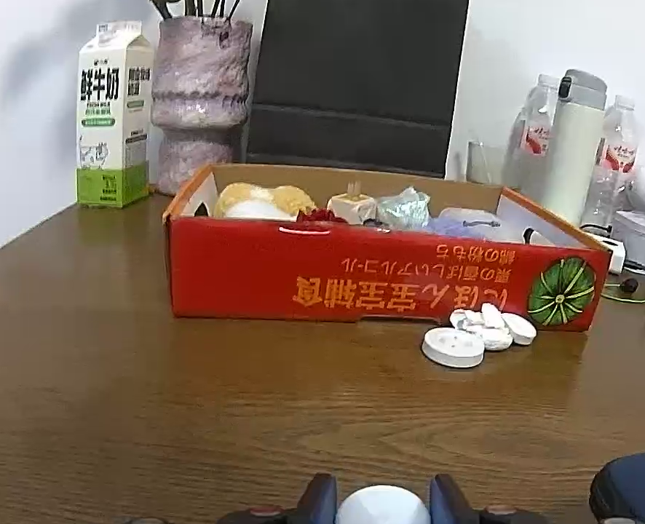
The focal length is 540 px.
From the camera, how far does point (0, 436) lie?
238 mm

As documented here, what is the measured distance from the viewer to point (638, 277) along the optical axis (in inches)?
23.14

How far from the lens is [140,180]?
0.697 meters

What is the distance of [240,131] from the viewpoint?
0.732 m

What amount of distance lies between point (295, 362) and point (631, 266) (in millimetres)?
462

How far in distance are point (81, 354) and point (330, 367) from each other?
0.161 m

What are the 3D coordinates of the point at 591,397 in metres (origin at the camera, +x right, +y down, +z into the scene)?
(0.174, 0.084, 0.315)

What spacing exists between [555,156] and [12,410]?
66.0 cm

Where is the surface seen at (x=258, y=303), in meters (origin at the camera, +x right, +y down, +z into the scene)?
(-0.045, 0.028, 0.376)

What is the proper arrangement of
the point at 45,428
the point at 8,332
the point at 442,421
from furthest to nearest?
the point at 8,332 → the point at 442,421 → the point at 45,428

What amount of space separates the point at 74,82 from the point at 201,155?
300mm

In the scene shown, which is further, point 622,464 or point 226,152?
point 226,152

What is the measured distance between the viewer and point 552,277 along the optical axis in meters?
0.386

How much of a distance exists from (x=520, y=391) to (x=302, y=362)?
0.139 meters

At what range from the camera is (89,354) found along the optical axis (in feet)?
1.060

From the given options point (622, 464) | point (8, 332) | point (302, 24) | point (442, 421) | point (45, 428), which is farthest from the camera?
point (302, 24)

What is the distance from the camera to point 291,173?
574 mm

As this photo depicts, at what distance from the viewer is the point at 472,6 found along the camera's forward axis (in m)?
0.727

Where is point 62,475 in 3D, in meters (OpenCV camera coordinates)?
(-0.124, 0.093, 0.219)

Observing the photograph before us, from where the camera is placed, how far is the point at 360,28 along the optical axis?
2.145ft

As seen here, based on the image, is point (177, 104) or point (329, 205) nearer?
point (329, 205)

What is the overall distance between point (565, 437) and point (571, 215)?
472 mm

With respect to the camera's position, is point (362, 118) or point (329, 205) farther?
point (362, 118)
